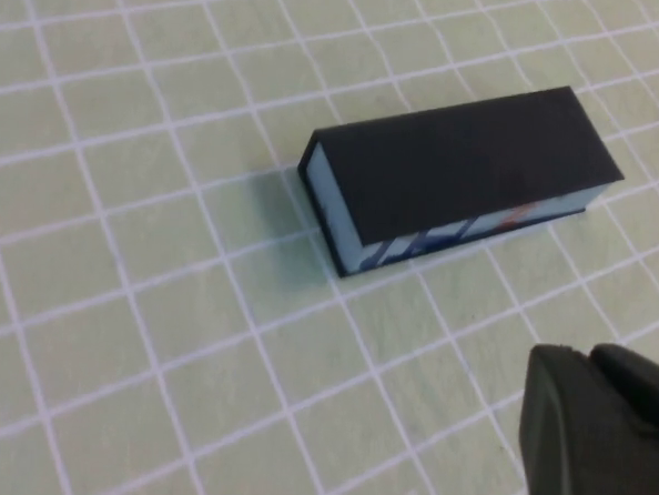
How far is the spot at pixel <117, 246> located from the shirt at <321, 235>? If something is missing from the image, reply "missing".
missing

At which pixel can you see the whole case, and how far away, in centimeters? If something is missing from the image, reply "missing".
<457, 179>, 34.3cm

